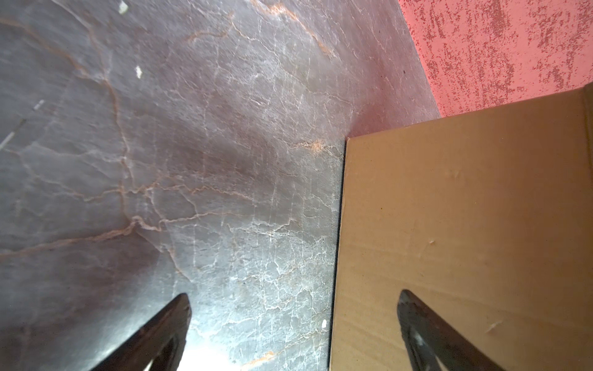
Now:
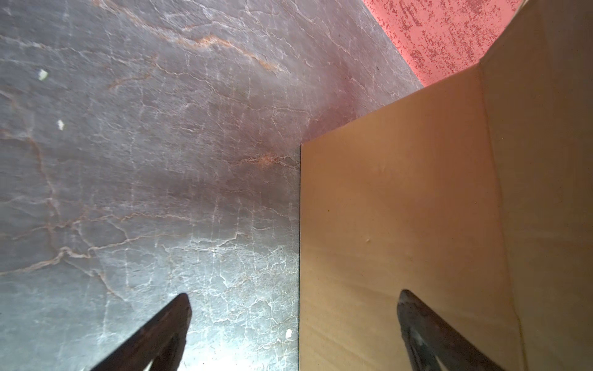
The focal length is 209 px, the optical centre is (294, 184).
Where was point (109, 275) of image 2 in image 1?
[178, 252]
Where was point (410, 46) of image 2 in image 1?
[428, 56]
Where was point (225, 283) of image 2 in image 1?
[278, 269]
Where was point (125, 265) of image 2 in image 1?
[193, 243]
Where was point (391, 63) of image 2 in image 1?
[413, 69]
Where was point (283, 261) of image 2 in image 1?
[324, 251]
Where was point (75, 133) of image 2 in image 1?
[152, 85]
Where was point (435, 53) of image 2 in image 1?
[450, 67]
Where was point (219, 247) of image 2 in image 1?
[275, 231]
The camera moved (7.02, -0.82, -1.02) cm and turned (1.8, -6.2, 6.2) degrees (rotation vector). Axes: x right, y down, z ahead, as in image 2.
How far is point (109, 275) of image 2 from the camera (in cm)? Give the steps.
Match in image 1: (178, 252)
Lens distortion: small
Corrected for the turn = (178, 252) rotated by (-1.8, 6.2, -6.2) degrees = (213, 266)
Shift in x = 213 - 109 = 104 px
Pixels from centre = 213 - 294 = -81 px
Depth = (focal length · move right - pixels from centre · move ahead) / shift = (209 · 7.02 - (-81) · (-1.02)) / 104 = (1467.18 - 82.62) / 104 = 1384.56 / 104 = 13.3 cm
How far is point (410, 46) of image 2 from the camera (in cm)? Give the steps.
Match in image 1: (428, 56)
Lens distortion: small, but non-square pixels can throw off triangulation
Depth ≈ 45.8 cm
